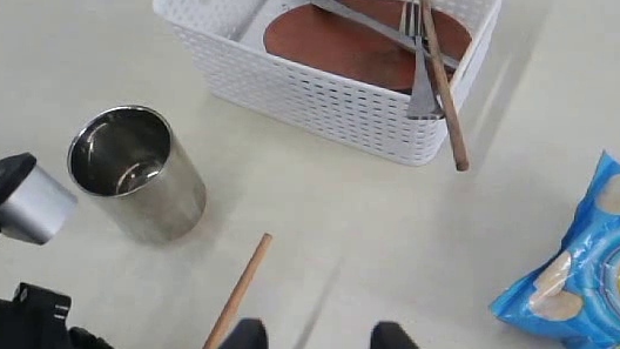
Find the true width of the cup. Roughly is fine. Answer in a sentence.
Edge to edge, the cup spans 6 cm.
real length of the cup? Roughly is fine. Answer in a sentence.
The longest measurement of the cup is around 9 cm.
